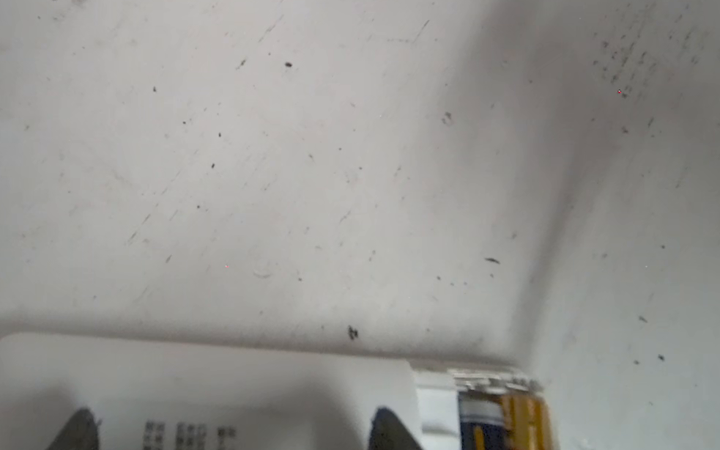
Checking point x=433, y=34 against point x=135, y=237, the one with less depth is point x=135, y=237.
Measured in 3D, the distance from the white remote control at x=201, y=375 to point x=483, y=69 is 11.9cm.
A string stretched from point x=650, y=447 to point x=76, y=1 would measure 18.9cm.
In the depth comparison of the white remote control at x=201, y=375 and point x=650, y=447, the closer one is the white remote control at x=201, y=375.
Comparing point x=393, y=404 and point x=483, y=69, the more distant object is point x=483, y=69.
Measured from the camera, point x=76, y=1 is 12.7cm away.
